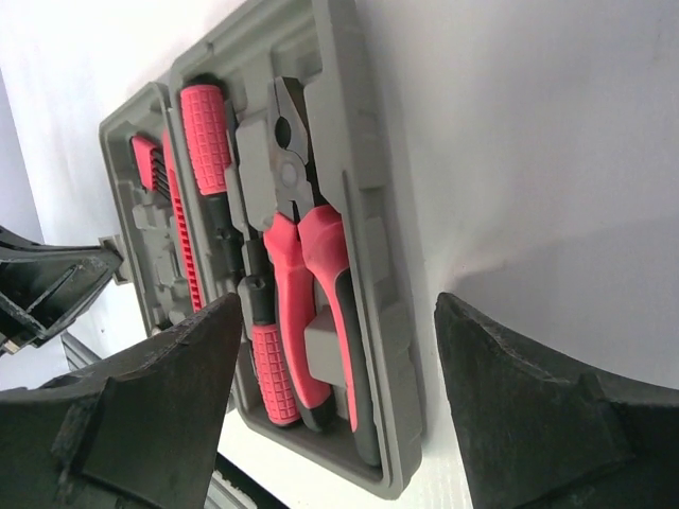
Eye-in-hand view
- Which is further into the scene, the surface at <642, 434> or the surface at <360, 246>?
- The surface at <360, 246>
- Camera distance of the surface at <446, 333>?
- Approximately 13.4 cm
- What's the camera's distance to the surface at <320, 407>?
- Approximately 19.9 cm
